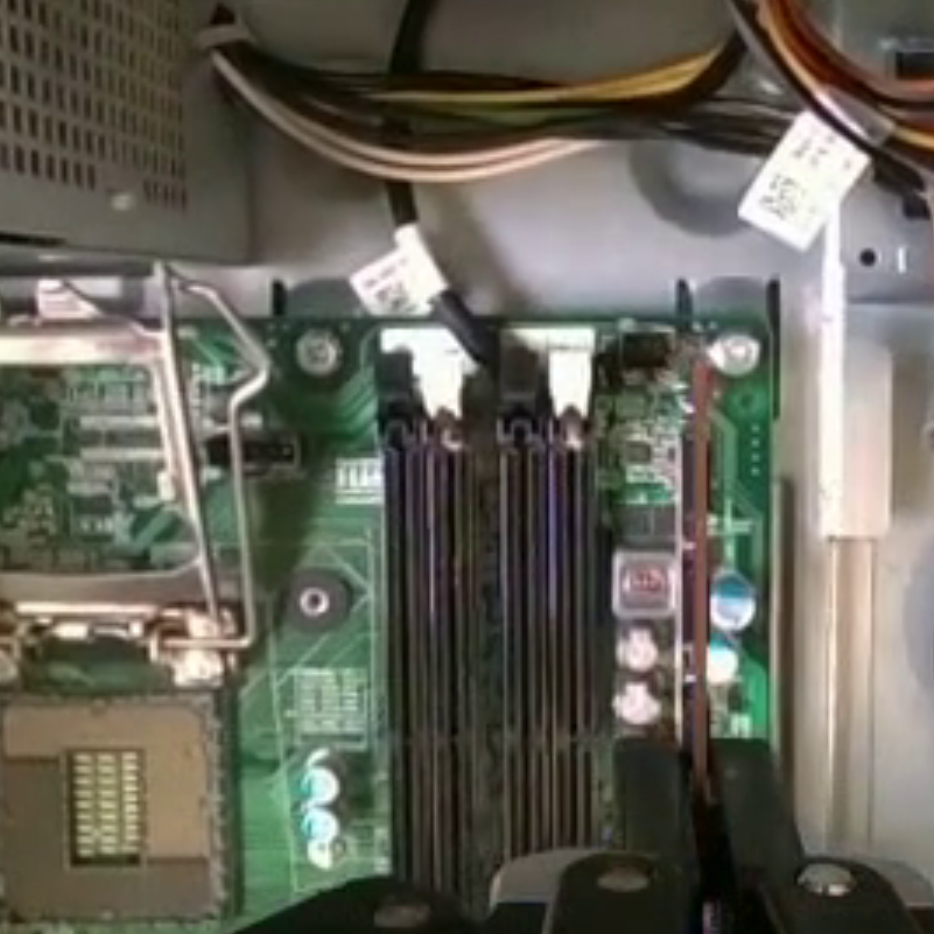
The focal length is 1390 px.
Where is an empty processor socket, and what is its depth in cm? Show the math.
Position in the image: (113, 774)
Endpoints: (106, 701), (106, 918)
Span in the image = 918 - 701 = 217 px
Physical span ~ 4.0 cm
Distance = focal length * physical span / span in the image = 1390 * 4.0 / 217 = 25.6 cm
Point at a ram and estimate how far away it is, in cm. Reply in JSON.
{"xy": [697, 564], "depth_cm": 23.8}
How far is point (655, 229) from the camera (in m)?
0.250
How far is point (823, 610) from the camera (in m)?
0.257
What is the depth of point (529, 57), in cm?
24.6
